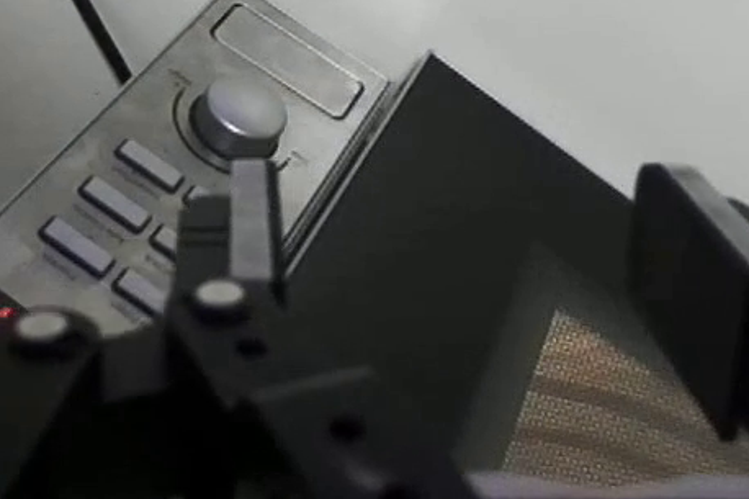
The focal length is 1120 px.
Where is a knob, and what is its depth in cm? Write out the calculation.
Pixel: (241, 113)
Endpoints: (206, 86), (274, 154)
Apparent size = √((274 − 206)² + (154 − 86)²) = 96 px
Physical size ≈ 3.4 cm
Depth = focal length × physical size ÷ apparent size = 1120 × 3.4 ÷ 96 = 39.7 cm
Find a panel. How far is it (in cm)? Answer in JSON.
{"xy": [98, 208], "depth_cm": 34.8}
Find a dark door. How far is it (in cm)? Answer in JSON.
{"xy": [501, 326], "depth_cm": 37.1}
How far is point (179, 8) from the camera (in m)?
0.495
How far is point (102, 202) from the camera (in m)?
0.349
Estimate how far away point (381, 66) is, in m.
0.465
